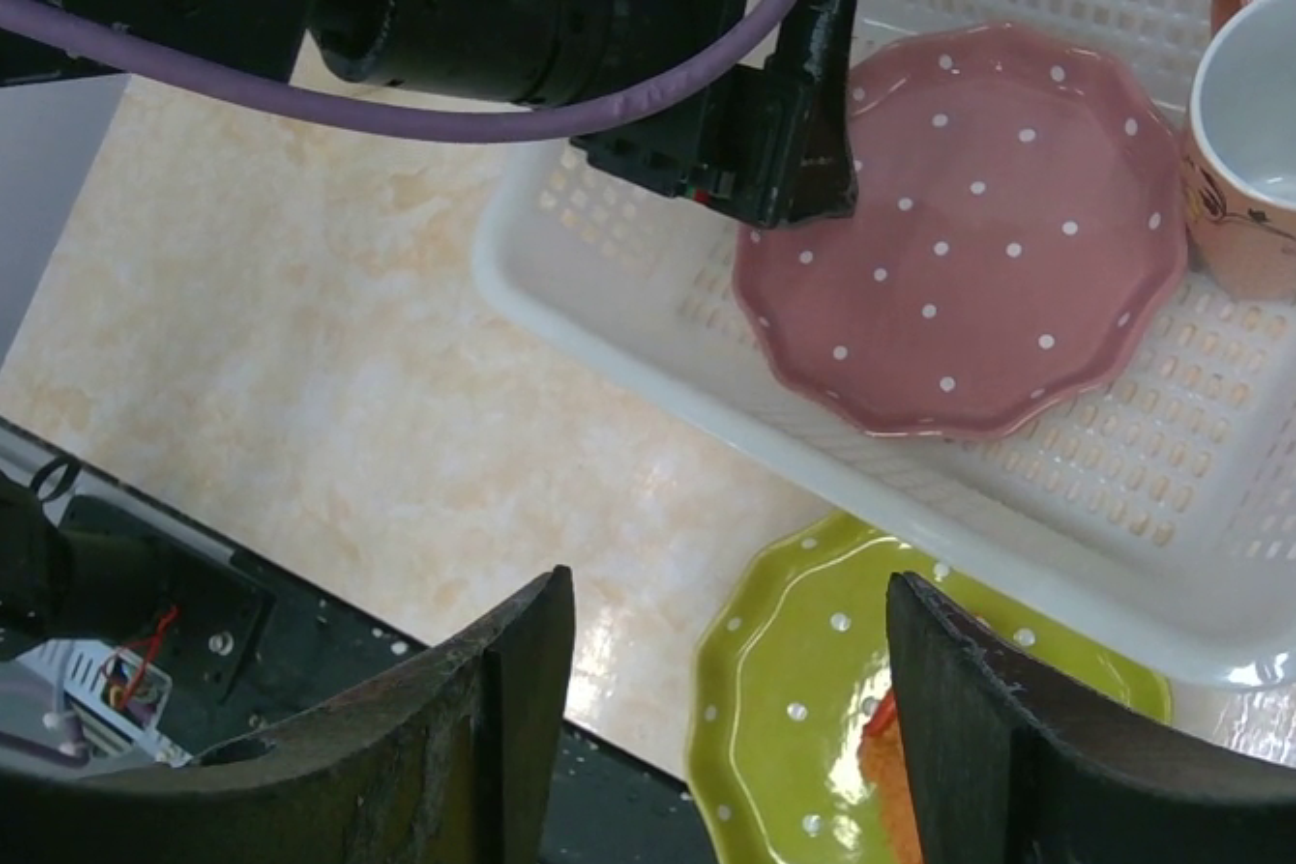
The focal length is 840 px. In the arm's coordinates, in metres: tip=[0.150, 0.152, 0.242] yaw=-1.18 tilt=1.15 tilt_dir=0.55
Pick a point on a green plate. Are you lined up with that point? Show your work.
Green plate: at (794, 648)
Going straight down, the gripper lands at: (922, 643)
Error right in the image ≈ -0.056 m
Error up in the image ≈ -0.001 m
Image right, in the arm's axes = (cos(yaw), sin(yaw)) = (cos(-1.18), sin(-1.18)) = (0.381, -0.925)
Image up, in the arm's axes = (-sin(yaw), cos(yaw)) = (0.925, 0.381)
Move = error right × image right + error up × image up = -0.056 × (0.381, -0.925) + (-0.001) × (0.925, 0.381) = (-0.022, 0.051) m
Target = tip + move = (0.150, 0.152) + (-0.022, 0.051) = (0.128, 0.203) m
Length of the move = √((-0.022)² + 0.051²) = 0.056 m
Lined up (within 0.02 m)? 0.056 ≥ 0.02, so no
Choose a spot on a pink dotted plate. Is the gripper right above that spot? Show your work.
Pink dotted plate: at (952, 308)
Going straight down, the gripper lands at: (922, 643)
Error right in the image ≈ 0.024 m
Error up in the image ≈ 0.147 m
Image right, in the arm's axes = (cos(yaw), sin(yaw)) = (cos(-1.18), sin(-1.18)) = (0.381, -0.925)
Image up, in the arm's axes = (-sin(yaw), cos(yaw)) = (0.925, 0.381)
Move = error right × image right + error up × image up = 0.024 × (0.381, -0.925) + 0.147 × (0.925, 0.381) = (0.145, 0.034) m
Target = tip + move = (0.150, 0.152) + (0.145, 0.034) = (0.295, 0.186) m
Length of the move = √(0.145² + 0.034²) = 0.149 m
Lined up (within 0.02 m)? 0.149 ≥ 0.02, so no
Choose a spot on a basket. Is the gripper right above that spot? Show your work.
Basket: at (1204, 511)
Going straight down, the gripper lands at: (922, 643)
Error right in the image ≈ 0.115 m
Error up in the image ≈ 0.050 m
Image right, in the arm's axes = (cos(yaw), sin(yaw)) = (cos(-1.18), sin(-1.18)) = (0.381, -0.925)
Image up, in the arm's axes = (-sin(yaw), cos(yaw)) = (0.925, 0.381)
Move = error right × image right + error up × image up = 0.115 × (0.381, -0.925) + 0.050 × (0.925, 0.381) = (0.090, -0.087) m
Target = tip + move = (0.150, 0.152) + (0.090, -0.087) = (0.240, 0.065) m
Length of the move = √(0.090² + (-0.087)²) = 0.125 m
Lined up (within 0.02 m)? 0.125 ≥ 0.02, so no
